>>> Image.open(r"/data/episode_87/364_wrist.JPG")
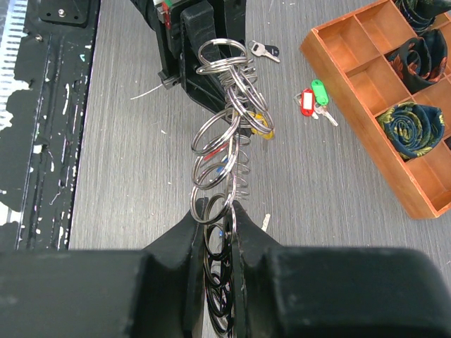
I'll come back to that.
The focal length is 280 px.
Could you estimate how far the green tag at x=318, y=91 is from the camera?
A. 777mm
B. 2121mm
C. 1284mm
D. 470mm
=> D. 470mm
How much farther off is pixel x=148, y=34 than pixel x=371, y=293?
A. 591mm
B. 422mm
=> B. 422mm
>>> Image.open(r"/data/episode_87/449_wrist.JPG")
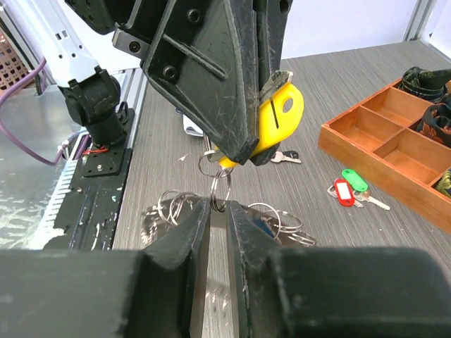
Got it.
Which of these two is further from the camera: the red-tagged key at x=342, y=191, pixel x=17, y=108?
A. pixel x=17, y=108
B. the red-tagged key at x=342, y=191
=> A. pixel x=17, y=108
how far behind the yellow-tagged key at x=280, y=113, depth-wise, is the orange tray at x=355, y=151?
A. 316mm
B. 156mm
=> A. 316mm
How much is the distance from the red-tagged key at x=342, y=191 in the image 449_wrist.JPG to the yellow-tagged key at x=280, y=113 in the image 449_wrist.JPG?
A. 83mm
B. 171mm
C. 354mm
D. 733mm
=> C. 354mm
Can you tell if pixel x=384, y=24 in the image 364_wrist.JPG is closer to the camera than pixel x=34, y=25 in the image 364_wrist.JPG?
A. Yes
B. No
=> B. No
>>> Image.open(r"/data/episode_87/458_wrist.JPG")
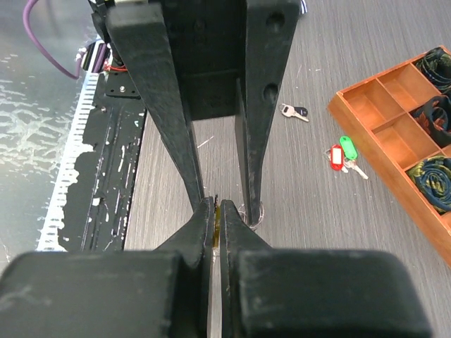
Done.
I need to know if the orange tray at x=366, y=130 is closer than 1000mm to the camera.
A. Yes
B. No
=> A. Yes
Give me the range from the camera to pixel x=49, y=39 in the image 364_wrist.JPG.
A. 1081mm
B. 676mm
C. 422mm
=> C. 422mm
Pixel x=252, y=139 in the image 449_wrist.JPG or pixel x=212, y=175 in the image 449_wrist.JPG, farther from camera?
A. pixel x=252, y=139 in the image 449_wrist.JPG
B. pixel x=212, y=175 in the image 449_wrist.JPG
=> B. pixel x=212, y=175 in the image 449_wrist.JPG
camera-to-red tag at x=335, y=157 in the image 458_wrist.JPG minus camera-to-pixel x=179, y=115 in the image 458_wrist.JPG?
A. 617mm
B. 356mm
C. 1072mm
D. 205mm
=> B. 356mm
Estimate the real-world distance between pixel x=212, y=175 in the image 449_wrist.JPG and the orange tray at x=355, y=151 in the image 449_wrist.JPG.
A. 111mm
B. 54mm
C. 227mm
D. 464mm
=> C. 227mm
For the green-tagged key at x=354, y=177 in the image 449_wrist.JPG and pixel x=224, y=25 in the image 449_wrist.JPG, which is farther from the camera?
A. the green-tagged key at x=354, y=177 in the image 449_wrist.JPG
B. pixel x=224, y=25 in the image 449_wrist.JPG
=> A. the green-tagged key at x=354, y=177 in the image 449_wrist.JPG
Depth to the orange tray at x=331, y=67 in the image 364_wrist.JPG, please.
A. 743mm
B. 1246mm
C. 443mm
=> C. 443mm
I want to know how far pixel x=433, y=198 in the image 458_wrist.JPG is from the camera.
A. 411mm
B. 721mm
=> A. 411mm
